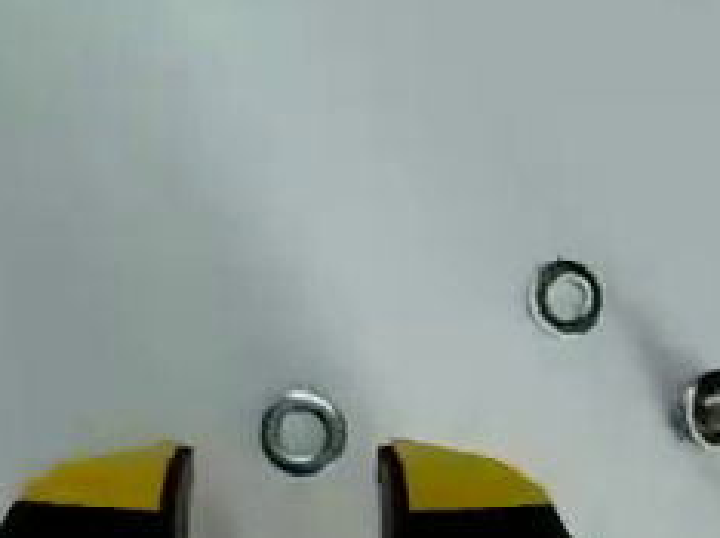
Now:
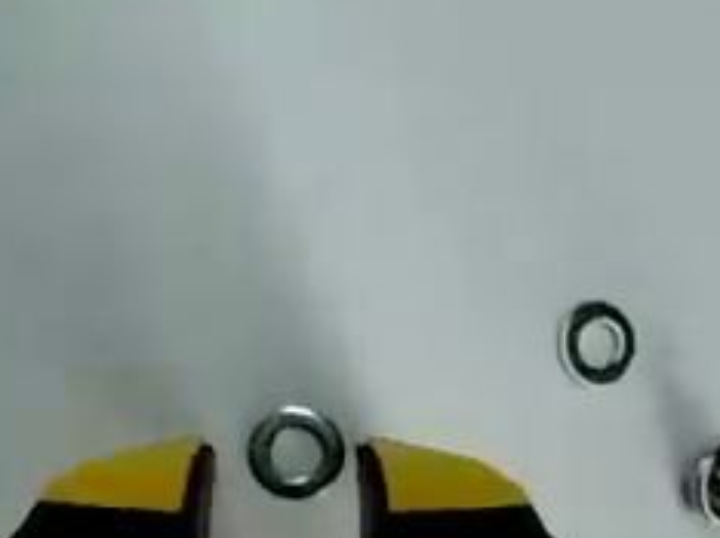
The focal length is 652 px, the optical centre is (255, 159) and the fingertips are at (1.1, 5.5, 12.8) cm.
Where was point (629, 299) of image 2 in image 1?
[590, 255]
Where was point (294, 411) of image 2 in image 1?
[299, 396]
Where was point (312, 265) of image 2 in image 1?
[295, 268]
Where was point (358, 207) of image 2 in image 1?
[329, 211]
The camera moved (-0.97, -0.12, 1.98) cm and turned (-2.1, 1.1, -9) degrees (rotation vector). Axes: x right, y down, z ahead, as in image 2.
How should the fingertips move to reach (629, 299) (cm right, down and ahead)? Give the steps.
In image 1: (590, 255)
Lens distortion: too large to triangulate
Depth ≈ 13.5 cm
Right of the camera ≈ 8.9 cm
Down from the camera ≈ 3.4 cm
Offset = (right, down, depth) - fingertips = (8.9, 3.4, 13.5) - (1.1, 5.5, 12.8) = (7.8, -2.1, 0.7) cm
If I closed now, would that point be between the fingertips? no
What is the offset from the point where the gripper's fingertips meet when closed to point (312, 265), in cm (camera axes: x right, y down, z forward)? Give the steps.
In image 1: (295, 268)
Lens distortion: small
Corrected for the turn = (295, 268) rotated by (2.1, -1.1, 9) degrees = (267, 247)
Disparity in x = 267 - 312 = -45 px
Pixels from centre = 267 - 255 = 12 px
Depth = (focal length * move right - pixels from centre * move ahead) / disparity = (652 * (-0.97) - 12 * 1.98) / (-45) = (-632.44 - 23.76) / (-45) = -656.2 / (-45) = 14.6 cm
Right of the camera = (x - centre x) * depth / focal length = (312 - 255) * 14.6 / 652 = 1.3 cm
Down from the camera = (y - centre y) * depth / focal length = (265 - 159) * 14.6 / 652 = 2.4 cm
Offset = (right, down, depth) - fingertips = (1.3, 2.4, 14.6) - (1.1, 5.5, 12.8) = (0.2, -3.1, 1.8) cm
If I closed now, would that point be between the fingertips? no
